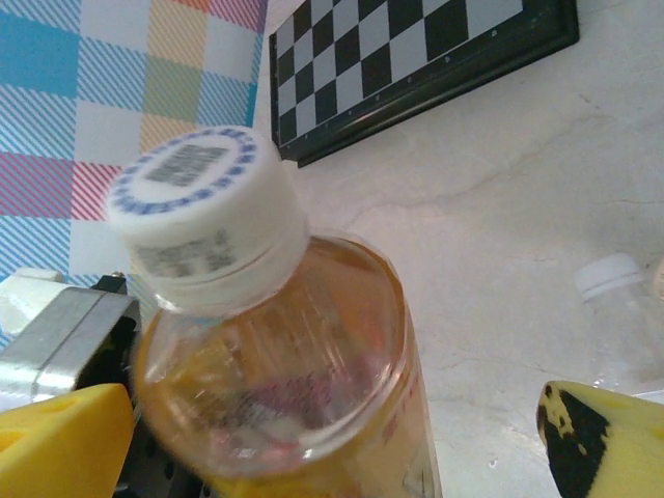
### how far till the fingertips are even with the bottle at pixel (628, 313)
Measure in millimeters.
143 mm

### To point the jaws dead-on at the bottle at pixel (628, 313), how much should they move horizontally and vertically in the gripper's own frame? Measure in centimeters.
Right: 19 cm, down: 8 cm

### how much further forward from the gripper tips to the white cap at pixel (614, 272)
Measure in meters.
0.13 m

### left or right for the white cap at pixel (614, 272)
Right

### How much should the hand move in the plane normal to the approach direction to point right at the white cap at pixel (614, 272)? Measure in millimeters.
Right: 156 mm, down: 36 mm

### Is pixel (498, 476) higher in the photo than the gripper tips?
No

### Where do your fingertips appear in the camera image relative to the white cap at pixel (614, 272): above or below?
Below

